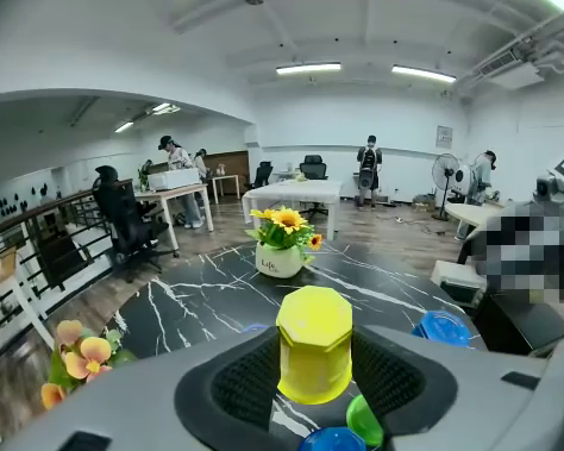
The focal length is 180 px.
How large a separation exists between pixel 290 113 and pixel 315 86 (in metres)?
0.962

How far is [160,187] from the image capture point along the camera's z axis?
7.860 ft

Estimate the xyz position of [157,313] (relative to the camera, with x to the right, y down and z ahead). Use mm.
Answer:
(-285, 188, 345)

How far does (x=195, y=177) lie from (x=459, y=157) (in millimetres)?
6074

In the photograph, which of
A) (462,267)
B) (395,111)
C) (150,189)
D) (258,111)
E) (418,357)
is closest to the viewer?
(418,357)

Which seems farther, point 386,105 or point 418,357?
point 386,105

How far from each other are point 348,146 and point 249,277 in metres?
4.693

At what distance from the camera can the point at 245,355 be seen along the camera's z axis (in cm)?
7.3

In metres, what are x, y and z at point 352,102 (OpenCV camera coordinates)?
(1.648, -3.119, 3.831)

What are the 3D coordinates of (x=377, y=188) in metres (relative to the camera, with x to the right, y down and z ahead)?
(2.458, -1.007, 4.228)

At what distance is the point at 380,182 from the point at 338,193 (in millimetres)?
3512

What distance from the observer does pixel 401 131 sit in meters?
3.644

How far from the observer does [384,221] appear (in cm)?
309.4

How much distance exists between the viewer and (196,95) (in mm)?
2885

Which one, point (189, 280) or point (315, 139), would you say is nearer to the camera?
point (189, 280)

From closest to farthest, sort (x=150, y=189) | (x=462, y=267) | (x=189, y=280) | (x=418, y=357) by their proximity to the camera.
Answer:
(x=418, y=357) → (x=189, y=280) → (x=462, y=267) → (x=150, y=189)

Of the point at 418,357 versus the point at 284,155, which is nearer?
the point at 418,357

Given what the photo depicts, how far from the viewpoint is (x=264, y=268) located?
461 mm

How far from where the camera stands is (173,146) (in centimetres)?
268.8

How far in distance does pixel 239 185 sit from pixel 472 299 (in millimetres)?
5595

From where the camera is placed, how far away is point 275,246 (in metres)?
0.417

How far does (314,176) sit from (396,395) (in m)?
3.528

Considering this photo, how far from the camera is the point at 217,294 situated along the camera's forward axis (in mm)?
404
